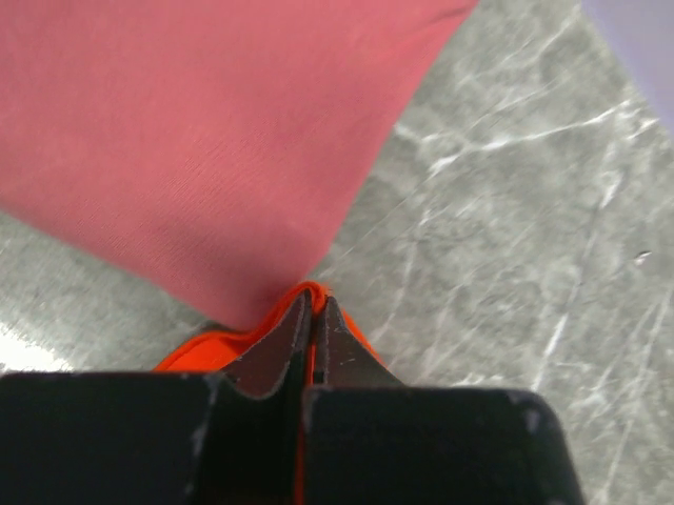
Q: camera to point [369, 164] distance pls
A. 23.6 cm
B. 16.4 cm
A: B.
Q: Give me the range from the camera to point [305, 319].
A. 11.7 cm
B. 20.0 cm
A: A.
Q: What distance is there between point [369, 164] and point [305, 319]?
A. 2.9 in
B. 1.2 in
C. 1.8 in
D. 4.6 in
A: A.
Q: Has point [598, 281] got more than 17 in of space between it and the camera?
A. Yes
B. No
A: B.
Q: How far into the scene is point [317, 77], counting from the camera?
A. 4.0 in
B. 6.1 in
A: B.
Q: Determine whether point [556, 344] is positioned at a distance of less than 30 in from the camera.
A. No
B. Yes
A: B.
